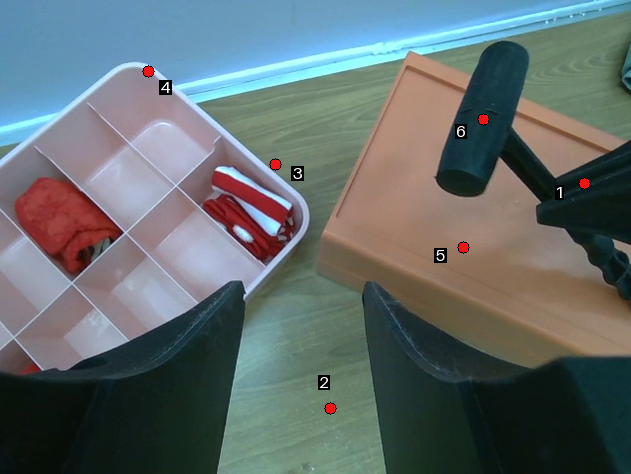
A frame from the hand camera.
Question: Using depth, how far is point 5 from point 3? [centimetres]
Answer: Best guess: 23.9cm.

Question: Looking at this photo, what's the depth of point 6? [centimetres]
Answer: The depth is 16.0cm.

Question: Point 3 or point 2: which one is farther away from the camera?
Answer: Point 3 sits farther back.

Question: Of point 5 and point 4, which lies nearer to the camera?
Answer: Point 5, I think.

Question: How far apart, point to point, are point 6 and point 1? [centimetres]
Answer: It comes to 6.6cm.

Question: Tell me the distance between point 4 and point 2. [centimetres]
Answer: They're about 35.9cm apart.

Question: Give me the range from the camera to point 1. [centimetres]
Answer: Point 1 sits about 18.2cm away.

